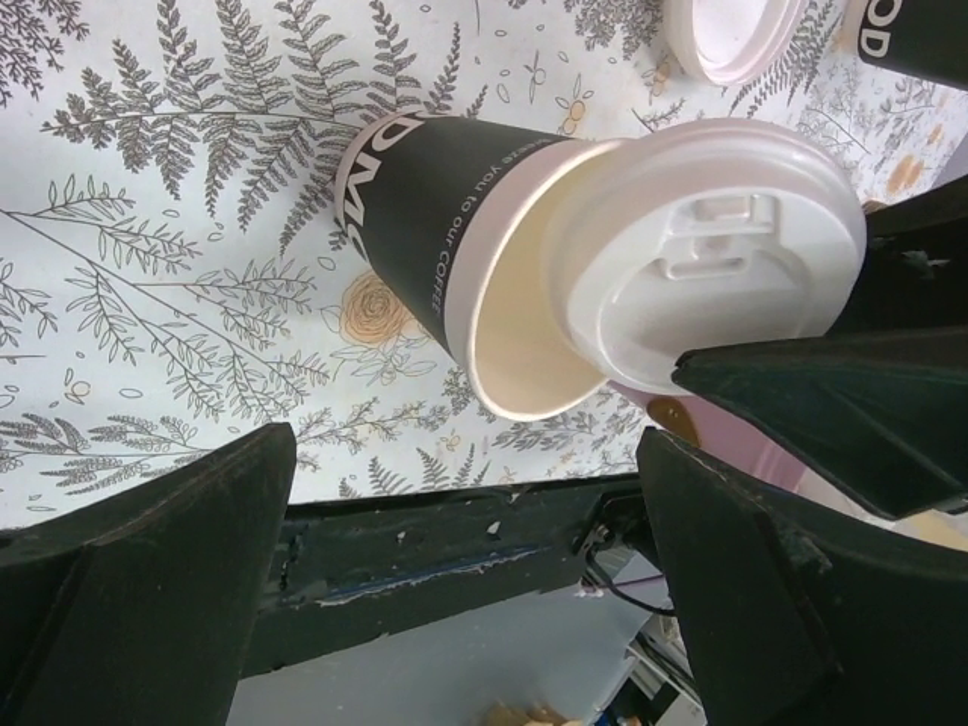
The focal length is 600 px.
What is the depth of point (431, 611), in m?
0.45
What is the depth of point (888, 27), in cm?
36.1
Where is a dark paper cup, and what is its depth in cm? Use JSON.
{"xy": [445, 197], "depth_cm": 16.5}
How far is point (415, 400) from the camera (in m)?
0.32
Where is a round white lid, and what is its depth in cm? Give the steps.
Position in the image: (717, 233)
Endpoints: (552, 311), (848, 185)
Size in pixels = sqrt((848 - 552)^2 + (311 - 185)^2) = 322 px
Physical size: about 7.9 cm
Distance = focal length * physical size / size in pixels = 600 * 7.9 / 322 = 14.7 cm
